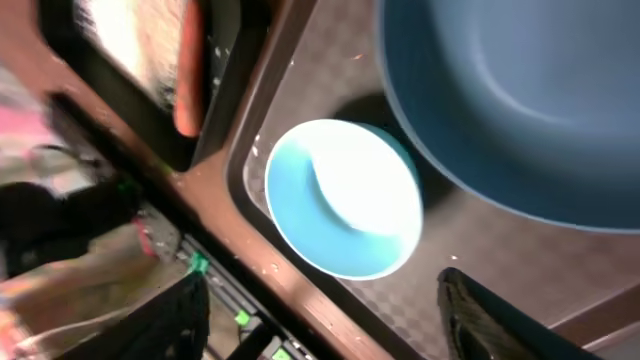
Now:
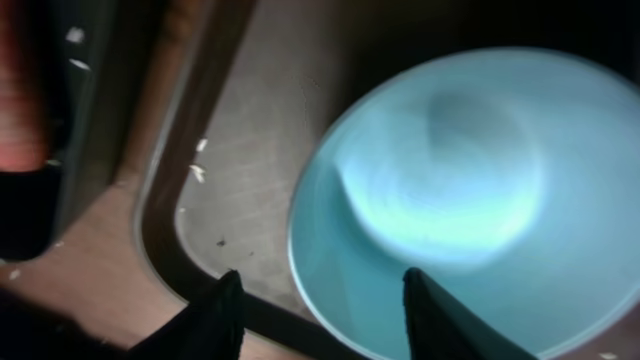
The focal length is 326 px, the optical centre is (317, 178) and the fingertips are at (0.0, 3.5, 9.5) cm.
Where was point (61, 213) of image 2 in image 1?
[197, 149]
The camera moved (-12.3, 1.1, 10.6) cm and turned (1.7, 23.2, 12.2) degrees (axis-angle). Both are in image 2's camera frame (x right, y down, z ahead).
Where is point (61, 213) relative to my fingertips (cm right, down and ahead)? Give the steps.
In image 1: (197, 149)
Lens distortion: small
Corrected for the turn = (197, 149) rotated by (-1.7, -23.2, -12.2) degrees = (6, 202)
Shift in x = 6 - 61 = -55 px
Pixels from centre = 6 - 317 = -311 px
Depth = (focal length · move right - pixels from centre · move ahead) / shift = (326 · (-12.3) - (-311) · 10.6) / (-55) = (-4009.8 - (-3296.6)) / (-55) = -713.2 / (-55) = 13.0 cm
Right of the camera ≈ -10.4 cm
Down from the camera ≈ 1.4 cm
From the fingertips = (right, down, depth) - fingertips = (-10.4, 1.4, 13.0) - (0.0, 3.5, 9.5) = (-10.4, -2.1, 3.5) cm
Between the fingers? no
